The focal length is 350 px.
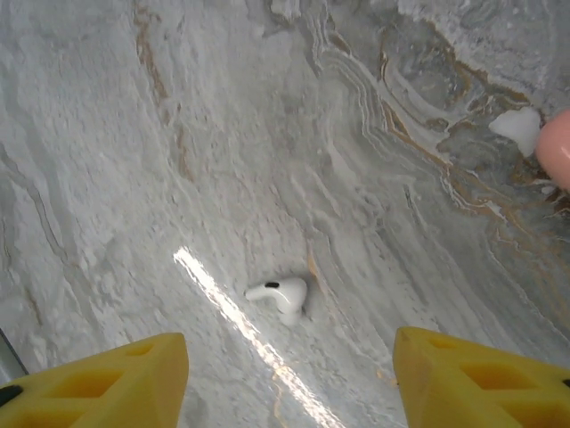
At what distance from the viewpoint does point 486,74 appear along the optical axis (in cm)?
15.7

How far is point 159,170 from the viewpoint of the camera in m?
0.20

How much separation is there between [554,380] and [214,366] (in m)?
0.16

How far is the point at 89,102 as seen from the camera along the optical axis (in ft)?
0.72

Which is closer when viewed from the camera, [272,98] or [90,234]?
[272,98]

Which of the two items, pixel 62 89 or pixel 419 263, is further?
pixel 62 89

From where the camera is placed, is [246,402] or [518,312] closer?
[518,312]

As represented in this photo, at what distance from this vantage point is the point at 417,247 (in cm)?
16.0

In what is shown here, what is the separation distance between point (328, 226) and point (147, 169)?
0.11 metres

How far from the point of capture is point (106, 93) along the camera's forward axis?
0.22 meters

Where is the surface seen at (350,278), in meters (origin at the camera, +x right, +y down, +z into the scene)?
(0.031, 0.031, 0.167)

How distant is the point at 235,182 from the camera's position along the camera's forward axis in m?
0.19

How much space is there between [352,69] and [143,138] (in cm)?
12.6

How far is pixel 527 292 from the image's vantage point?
0.15 metres

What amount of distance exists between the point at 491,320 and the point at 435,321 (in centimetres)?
2.2

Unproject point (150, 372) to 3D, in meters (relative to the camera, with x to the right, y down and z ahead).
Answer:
(-0.028, 0.033, 0.072)

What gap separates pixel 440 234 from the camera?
158mm

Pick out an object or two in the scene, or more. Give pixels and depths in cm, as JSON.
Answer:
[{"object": "loose earbud", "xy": [283, 294], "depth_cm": 16.6}]
